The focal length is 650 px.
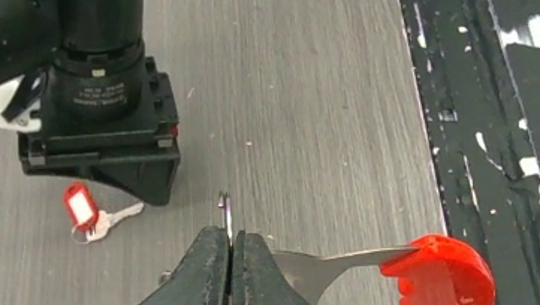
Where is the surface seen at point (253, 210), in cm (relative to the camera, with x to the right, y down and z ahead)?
(-1.2, 4.1, 46.3)

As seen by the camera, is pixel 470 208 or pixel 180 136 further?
pixel 180 136

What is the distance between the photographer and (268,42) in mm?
524

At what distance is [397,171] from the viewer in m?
0.44

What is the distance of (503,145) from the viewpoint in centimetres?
41.8

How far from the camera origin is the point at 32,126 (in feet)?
1.25

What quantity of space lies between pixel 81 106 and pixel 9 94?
0.04 meters

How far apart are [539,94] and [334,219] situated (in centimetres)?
15.3

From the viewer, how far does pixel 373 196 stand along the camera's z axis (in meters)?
0.43

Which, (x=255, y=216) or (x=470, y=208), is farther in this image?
(x=255, y=216)

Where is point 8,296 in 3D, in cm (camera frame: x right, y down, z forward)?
(-21.2, 11.7, 50.9)

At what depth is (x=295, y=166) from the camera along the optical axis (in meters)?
0.47

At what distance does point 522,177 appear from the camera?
1.328 ft

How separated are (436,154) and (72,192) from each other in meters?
0.29

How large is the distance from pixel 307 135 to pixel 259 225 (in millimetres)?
74

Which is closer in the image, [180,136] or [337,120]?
[337,120]

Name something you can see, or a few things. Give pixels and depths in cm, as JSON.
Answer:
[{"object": "red-tagged key", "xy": [84, 211], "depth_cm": 51.3}]

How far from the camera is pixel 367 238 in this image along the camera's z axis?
425mm
